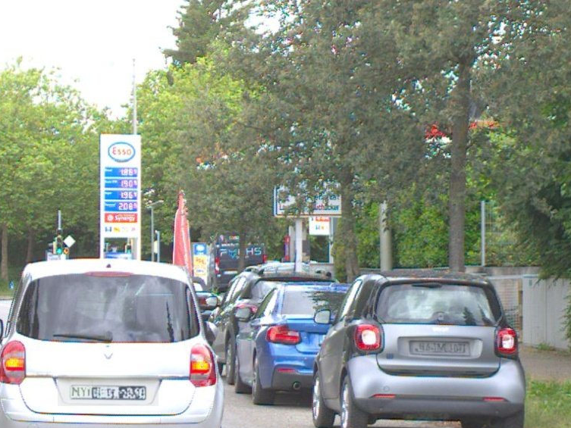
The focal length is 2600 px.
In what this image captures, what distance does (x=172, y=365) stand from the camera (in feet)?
57.3

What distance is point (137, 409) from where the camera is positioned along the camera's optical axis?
57.0ft

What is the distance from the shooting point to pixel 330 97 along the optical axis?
1637 inches

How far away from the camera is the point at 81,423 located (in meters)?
17.4

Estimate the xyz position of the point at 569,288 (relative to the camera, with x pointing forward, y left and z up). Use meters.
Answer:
(44.30, -4.82, -1.26)

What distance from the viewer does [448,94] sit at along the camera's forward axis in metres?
36.2

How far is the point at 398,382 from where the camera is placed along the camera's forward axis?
23.3 metres

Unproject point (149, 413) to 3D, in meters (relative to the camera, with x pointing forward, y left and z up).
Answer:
(17.37, 0.91, -1.33)

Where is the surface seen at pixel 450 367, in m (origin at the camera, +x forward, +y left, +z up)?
(23.32, -1.47, -1.36)

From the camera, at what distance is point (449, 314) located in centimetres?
2338

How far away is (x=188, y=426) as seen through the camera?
1744cm

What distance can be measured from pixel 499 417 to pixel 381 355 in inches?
53.6

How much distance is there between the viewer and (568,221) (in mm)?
41601
